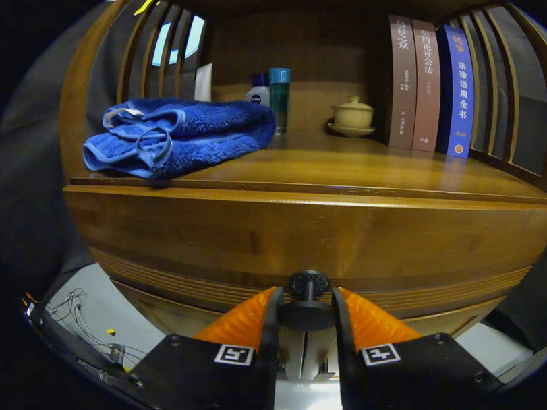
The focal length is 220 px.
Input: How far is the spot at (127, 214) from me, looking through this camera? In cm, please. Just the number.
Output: 14.1
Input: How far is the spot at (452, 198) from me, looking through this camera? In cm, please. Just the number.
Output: 10.5
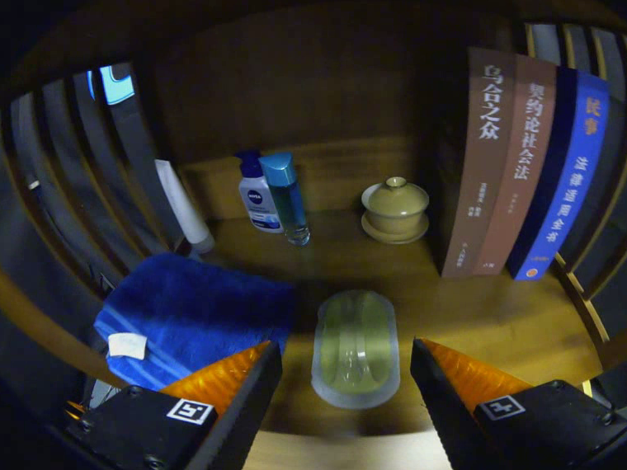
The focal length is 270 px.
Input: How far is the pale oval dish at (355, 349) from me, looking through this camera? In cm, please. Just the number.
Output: 18.4
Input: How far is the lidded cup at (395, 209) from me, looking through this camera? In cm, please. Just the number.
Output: 29.3
